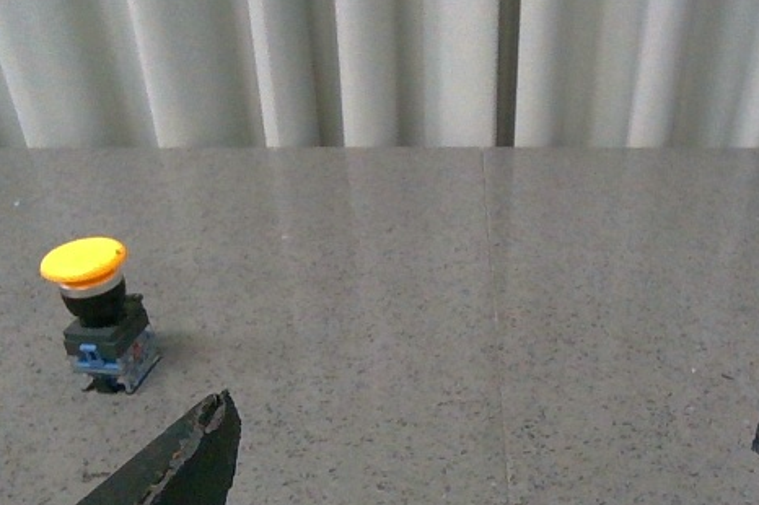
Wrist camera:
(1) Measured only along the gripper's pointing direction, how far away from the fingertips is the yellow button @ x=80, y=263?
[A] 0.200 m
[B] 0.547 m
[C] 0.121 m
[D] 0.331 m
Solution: [A]
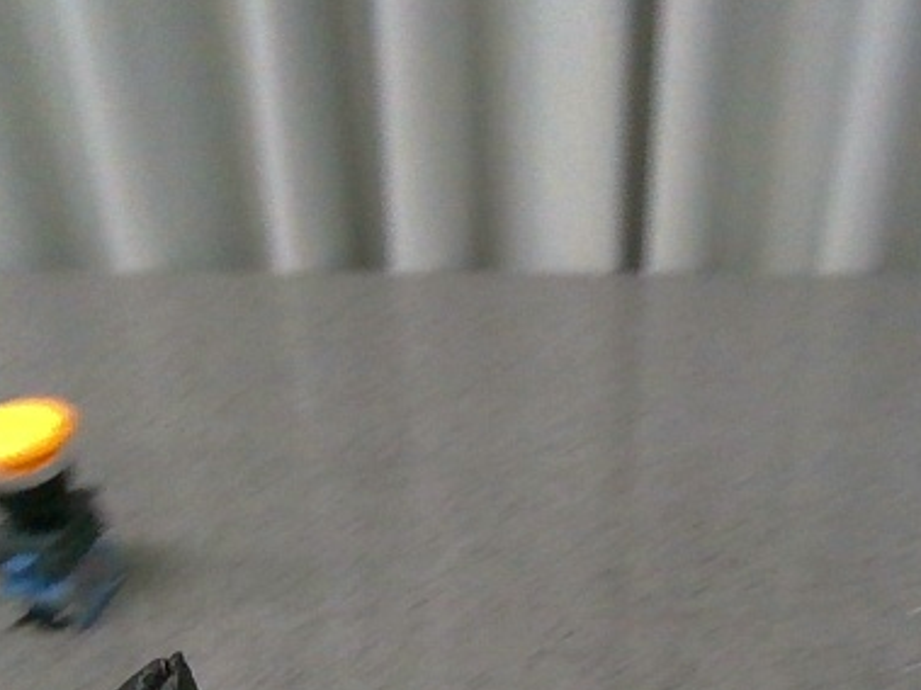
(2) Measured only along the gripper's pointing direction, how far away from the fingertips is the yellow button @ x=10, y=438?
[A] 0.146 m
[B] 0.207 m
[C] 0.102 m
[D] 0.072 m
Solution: [B]
